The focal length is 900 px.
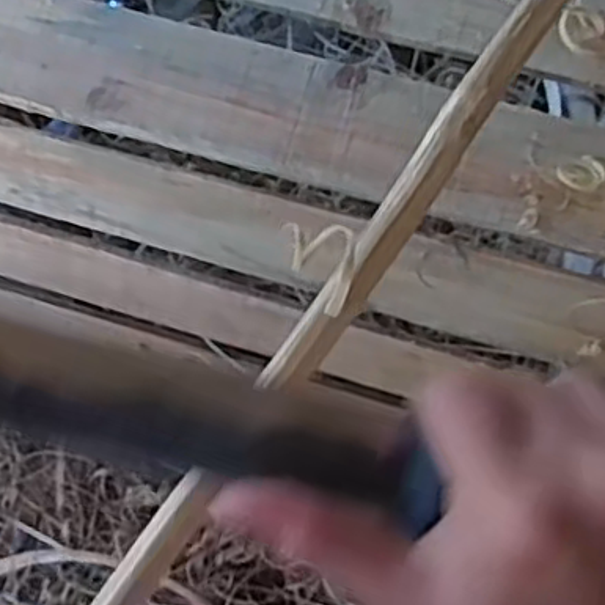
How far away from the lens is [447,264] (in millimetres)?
540

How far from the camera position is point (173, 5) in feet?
3.562

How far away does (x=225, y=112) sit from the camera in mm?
528

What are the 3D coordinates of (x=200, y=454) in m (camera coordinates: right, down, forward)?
(-0.031, 0.045, 0.271)

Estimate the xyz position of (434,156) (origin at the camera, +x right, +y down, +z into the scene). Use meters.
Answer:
(0.042, -0.049, 0.305)

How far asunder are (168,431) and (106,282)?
40.5cm

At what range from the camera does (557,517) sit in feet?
0.821

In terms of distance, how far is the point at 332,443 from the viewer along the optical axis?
0.286m

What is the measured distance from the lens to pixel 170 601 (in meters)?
0.670

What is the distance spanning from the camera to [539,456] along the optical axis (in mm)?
264

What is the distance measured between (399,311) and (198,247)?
0.440 ft

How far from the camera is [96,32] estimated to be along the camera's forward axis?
540 mm

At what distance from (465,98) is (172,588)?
48.1cm

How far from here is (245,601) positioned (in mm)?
689

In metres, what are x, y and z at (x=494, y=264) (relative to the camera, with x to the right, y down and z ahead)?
(0.104, -0.023, 0.534)
